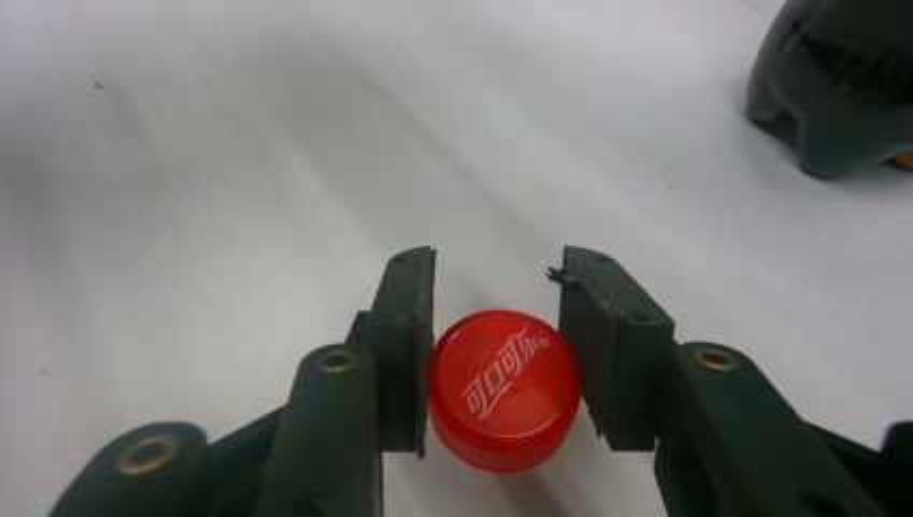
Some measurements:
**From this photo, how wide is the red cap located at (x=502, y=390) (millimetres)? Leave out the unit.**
24

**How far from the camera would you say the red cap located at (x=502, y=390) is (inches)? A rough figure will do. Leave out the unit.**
3

